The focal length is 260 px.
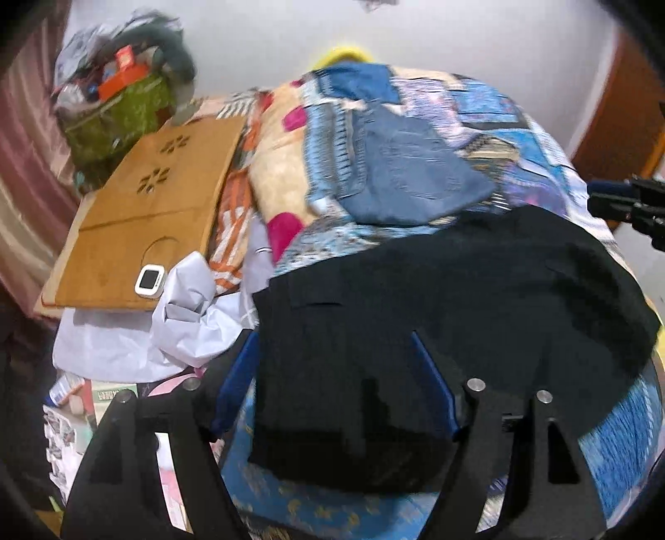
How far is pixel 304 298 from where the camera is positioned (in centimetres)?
21.9

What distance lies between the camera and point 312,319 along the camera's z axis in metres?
0.21

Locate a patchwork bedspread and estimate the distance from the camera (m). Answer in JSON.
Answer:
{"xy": [490, 125], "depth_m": 0.515}

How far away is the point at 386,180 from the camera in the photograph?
0.37 metres

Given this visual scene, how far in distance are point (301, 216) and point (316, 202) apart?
2.4 centimetres

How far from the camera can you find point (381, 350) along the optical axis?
0.591 ft

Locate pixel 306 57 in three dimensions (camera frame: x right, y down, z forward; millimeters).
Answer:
(-146, -1120, 1009)

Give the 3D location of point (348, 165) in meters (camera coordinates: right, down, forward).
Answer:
(0.023, -0.171, 0.404)

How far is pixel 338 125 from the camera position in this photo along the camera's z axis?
1.432 feet

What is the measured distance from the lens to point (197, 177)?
38.7 centimetres

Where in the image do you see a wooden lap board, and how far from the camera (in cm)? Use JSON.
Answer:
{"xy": [141, 208], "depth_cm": 34.2}

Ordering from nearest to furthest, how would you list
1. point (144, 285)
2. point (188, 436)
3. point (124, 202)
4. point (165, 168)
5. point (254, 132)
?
1. point (188, 436)
2. point (144, 285)
3. point (124, 202)
4. point (165, 168)
5. point (254, 132)

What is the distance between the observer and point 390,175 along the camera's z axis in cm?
37.5

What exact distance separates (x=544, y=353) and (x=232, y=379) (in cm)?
19.9

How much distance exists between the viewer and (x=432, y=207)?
0.34m

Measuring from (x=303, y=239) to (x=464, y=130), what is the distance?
1.536ft

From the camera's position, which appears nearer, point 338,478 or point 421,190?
point 338,478

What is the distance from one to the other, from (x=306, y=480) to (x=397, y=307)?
0.15 meters

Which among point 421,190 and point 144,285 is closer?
point 144,285
